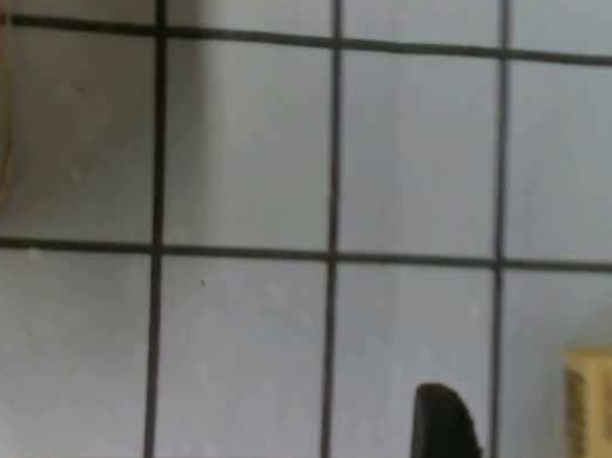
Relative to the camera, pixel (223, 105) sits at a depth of 6.2 in.
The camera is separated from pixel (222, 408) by 6.1 in.
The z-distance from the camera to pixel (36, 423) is 5.8 in.
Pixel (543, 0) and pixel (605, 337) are 3.0 in apart.
